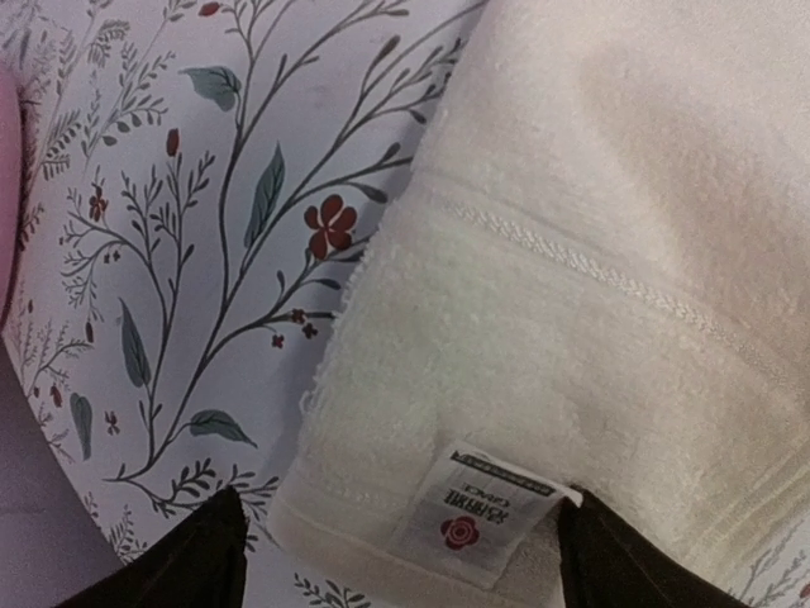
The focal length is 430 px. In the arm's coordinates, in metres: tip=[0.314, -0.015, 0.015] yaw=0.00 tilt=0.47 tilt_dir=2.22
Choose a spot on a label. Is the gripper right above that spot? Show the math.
Label: pixel (476, 506)
Spot straight below the gripper: (414, 497)
Error right in the picture ≈ 0.016 m
Error up in the picture ≈ 0.000 m
Picture right, in the arm's axes = (cos(yaw), sin(yaw)) = (cos(0.00), sin(0.00)) = (1.000, 0.000)
Picture up, in the arm's axes = (-sin(yaw), cos(yaw)) = (0.000, 1.000)
Move = error right × picture right + error up × picture up = 0.016 × (1.000, 0.000) + 0.000 × (0.000, 1.000) = (0.016, 0.000) m
Target = tip + move = (0.314, -0.015) + (0.016, 0.000) = (0.330, -0.015) m
Distance to move = √(0.016² + 0.000²) = 0.016 m
Lined up (within 0.02 m)? 0.016 < 0.02, so yes
